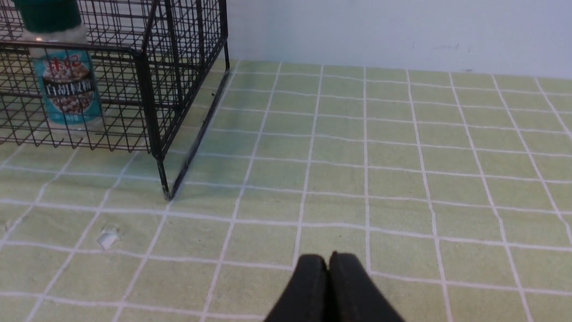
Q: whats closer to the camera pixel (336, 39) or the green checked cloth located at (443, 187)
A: the green checked cloth located at (443, 187)
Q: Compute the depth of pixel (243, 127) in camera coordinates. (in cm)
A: 47 cm
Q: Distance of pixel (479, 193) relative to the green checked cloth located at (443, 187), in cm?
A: 3 cm
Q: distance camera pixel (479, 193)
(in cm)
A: 39 cm
